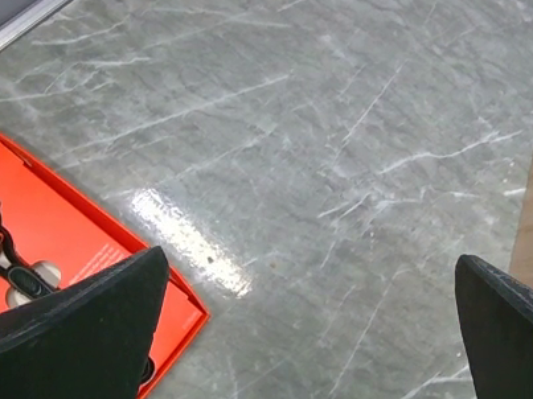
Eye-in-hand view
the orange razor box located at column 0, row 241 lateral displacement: Left by 17 centimetres.
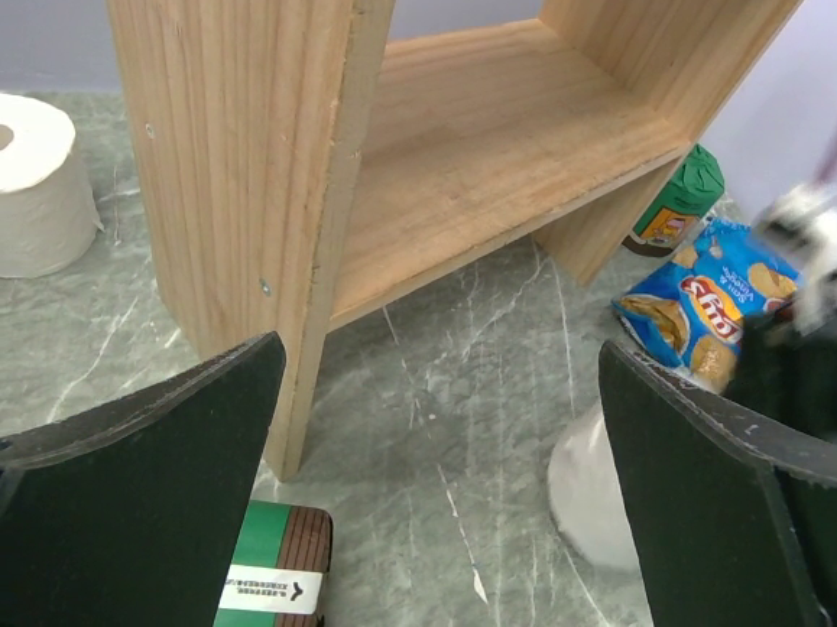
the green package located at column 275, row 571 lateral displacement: Left by 9 centimetres.
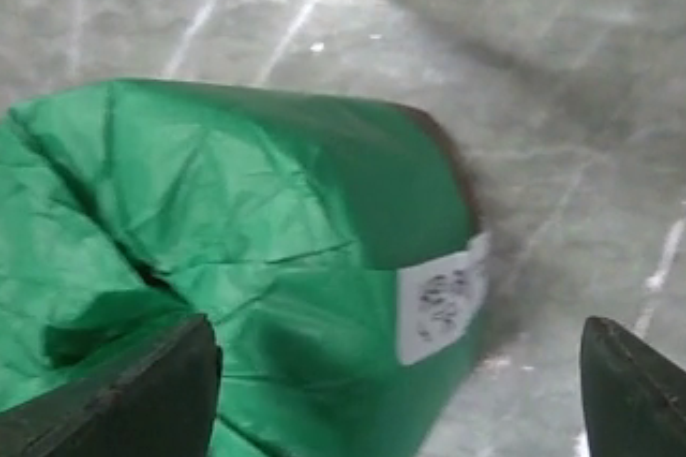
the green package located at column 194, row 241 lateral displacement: Left by 4 centimetres.
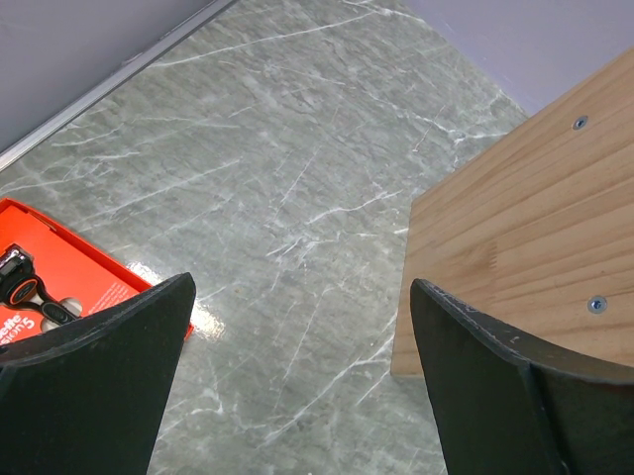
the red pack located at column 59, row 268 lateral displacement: Left by 19 centimetres.
